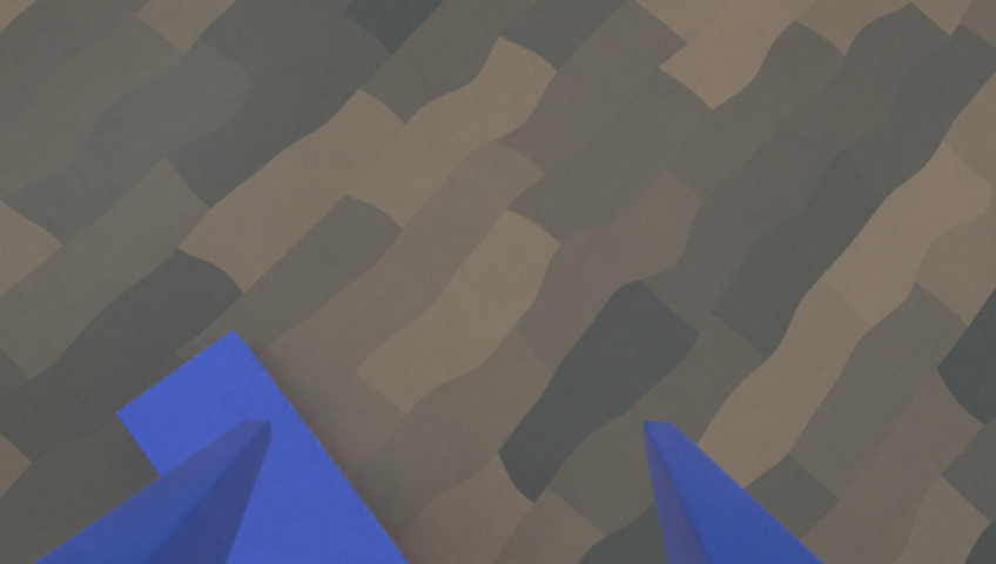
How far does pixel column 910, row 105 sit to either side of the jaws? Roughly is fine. Best guess: 147 millimeters to the right.
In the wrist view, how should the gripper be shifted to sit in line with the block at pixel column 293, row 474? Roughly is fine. Shift 46 millimeters to the left and 43 millimeters down.
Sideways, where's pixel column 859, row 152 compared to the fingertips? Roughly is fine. 127 millimeters to the right.
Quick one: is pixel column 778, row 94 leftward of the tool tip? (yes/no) No
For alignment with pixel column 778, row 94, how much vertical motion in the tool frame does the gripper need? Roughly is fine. 42 millimeters up relative to the gripper axis.
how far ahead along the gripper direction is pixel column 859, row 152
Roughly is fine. About 152 millimeters along the axis.
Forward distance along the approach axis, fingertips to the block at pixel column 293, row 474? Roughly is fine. Around 55 millimeters forward.
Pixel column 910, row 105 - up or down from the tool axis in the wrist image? The gripper should go up.
